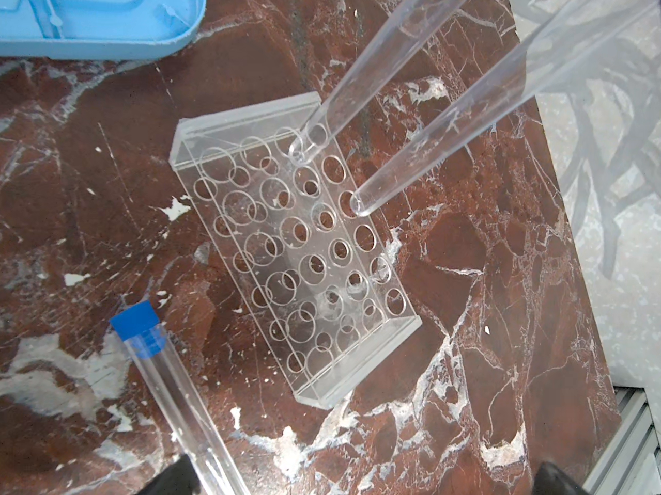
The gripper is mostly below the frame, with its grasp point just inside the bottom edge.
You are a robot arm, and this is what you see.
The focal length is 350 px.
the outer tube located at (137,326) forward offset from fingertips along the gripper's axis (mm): 60
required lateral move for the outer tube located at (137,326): left
